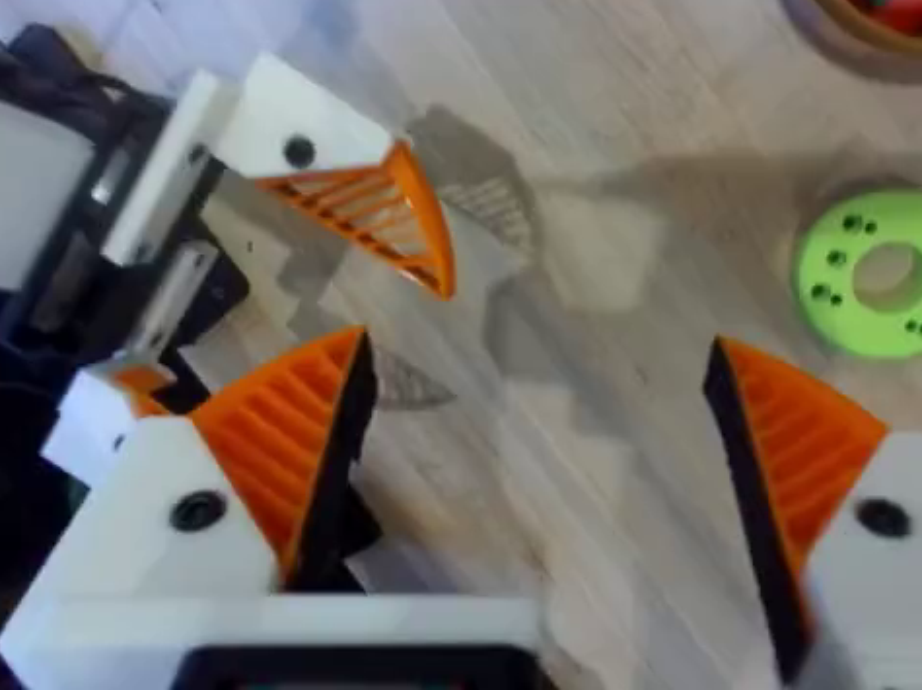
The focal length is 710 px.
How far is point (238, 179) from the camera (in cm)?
43.3
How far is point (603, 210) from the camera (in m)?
0.400
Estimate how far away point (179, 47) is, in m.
0.423
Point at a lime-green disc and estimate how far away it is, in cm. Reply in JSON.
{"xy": [884, 323], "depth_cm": 36.6}
